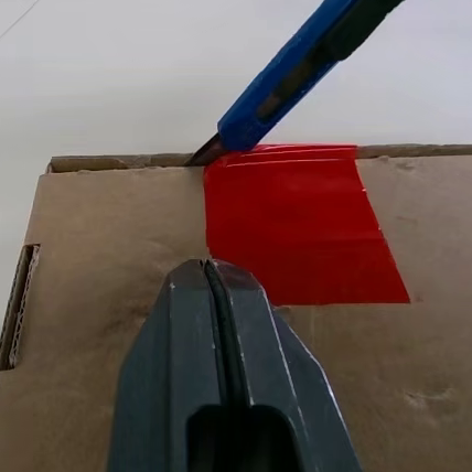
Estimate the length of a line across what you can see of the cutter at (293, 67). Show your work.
Physical span ~ 1.3 cm
Edges: (278, 53), (313, 86)
Span in the image = sqrt((313 - 278)**2 + (86 - 53)**2) = 48 px
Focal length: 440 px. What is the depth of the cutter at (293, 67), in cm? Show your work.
Depth = focal length * physical span / span in the image = 440 * 1.3 / 48 = 11.9 cm
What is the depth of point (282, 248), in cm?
11.3
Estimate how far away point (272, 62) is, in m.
0.111
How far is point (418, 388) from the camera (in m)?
0.087
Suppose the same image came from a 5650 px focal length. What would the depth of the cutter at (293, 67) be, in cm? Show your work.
Depth = focal length * physical span / span in the image = 5650 * 1.3 / 48 = 153.0 cm
